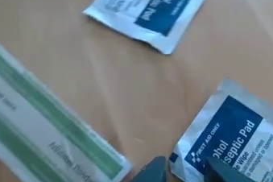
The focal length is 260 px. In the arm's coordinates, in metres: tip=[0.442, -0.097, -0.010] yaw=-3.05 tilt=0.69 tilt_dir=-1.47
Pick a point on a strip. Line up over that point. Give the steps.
Strip: at (34, 129)
Going straight down, the gripper lands at: (188, 168)
Error right in the picture: about -0.069 m
Error up in the picture: about 0.016 m
Picture right, in the arm's axes = (cos(yaw), sin(yaw)) = (cos(-3.05), sin(-3.05)) = (-0.996, -0.091)
Picture up, in the arm's axes = (-sin(yaw), cos(yaw)) = (0.091, -0.996)
Move = error right * picture right + error up * picture up = -0.069 * (-0.996, -0.091) + 0.016 * (0.091, -0.996) = (0.070, -0.010) m
Target = tip + move = (0.442, -0.097) + (0.070, -0.010) = (0.512, -0.107) m
Length of the move = sqrt(0.070^2 + (-0.010)^2) = 0.071 m
Lined up already (within 0.02 m)? 0.071 >= 0.02, so no
